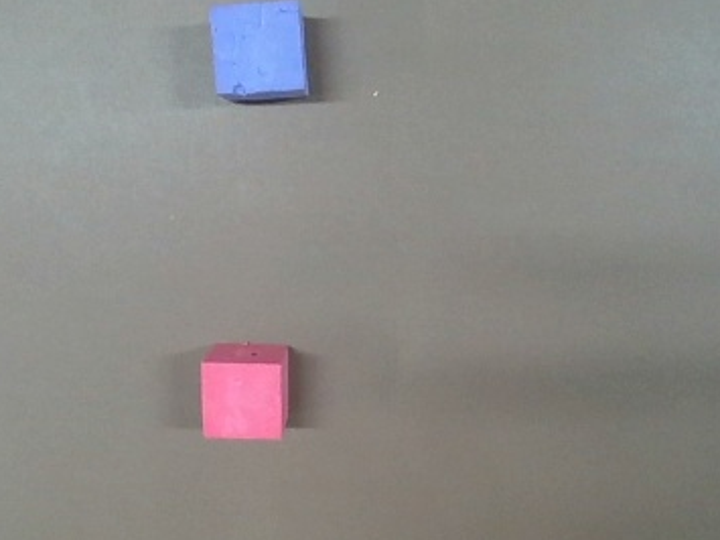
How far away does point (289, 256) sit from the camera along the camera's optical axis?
620 millimetres

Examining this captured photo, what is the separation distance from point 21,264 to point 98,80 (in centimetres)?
15.8

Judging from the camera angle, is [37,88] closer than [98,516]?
Yes

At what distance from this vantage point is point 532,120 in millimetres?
609

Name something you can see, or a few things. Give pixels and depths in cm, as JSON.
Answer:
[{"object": "pinkish-red block", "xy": [242, 392], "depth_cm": 57.5}]

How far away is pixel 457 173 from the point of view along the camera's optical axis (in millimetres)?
613

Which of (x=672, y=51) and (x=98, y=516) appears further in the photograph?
(x=98, y=516)

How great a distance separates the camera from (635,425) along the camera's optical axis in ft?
2.104

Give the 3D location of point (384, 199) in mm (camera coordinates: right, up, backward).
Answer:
(18, 53, -615)

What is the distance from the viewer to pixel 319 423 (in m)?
0.638

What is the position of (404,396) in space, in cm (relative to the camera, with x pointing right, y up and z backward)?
(3.5, -10.3, -63.6)

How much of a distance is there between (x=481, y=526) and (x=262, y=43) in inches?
16.51

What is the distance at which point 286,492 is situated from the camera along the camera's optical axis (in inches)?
25.45

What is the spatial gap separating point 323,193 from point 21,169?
0.237m

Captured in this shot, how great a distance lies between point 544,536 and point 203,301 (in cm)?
34.5

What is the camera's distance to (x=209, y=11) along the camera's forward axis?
0.595 meters

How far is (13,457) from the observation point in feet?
2.101
